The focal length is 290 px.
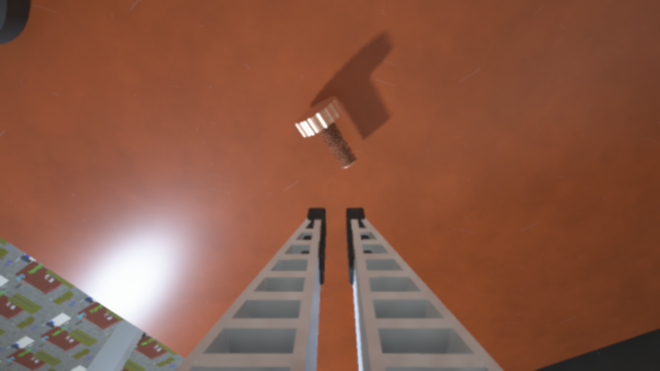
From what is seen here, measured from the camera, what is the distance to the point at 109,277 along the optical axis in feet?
1.08

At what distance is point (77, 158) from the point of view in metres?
0.26

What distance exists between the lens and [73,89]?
0.23 m

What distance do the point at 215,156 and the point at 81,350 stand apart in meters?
2.50

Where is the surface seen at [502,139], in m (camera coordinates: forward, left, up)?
(0.259, -0.156, 0.041)

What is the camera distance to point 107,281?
0.33 metres

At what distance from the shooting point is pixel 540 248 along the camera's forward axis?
1.047ft

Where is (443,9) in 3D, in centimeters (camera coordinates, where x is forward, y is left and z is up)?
(21.1, -8.4, 13.0)

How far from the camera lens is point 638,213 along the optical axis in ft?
0.98

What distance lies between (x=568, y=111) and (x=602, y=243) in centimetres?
17.4

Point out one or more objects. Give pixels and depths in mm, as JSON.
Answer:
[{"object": "bolt", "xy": [329, 132], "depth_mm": 226}]

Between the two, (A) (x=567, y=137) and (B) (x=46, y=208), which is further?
(B) (x=46, y=208)

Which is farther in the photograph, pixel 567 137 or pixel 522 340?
pixel 522 340

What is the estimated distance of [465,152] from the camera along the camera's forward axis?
26.4 centimetres

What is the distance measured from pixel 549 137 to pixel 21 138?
468 mm

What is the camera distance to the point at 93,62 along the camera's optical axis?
22.4cm

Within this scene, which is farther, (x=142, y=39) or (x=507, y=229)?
(x=507, y=229)

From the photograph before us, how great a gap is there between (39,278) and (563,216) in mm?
2313
